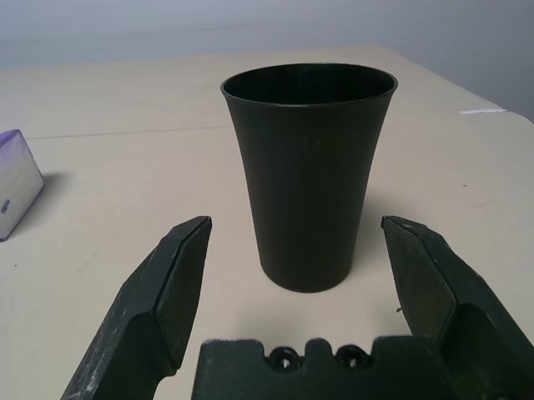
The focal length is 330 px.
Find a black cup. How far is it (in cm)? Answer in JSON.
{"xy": [314, 210], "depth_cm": 16.8}
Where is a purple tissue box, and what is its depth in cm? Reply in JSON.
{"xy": [21, 178], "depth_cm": 28.7}
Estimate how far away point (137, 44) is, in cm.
91.2
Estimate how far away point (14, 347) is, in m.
0.186
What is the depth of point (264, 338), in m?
0.183
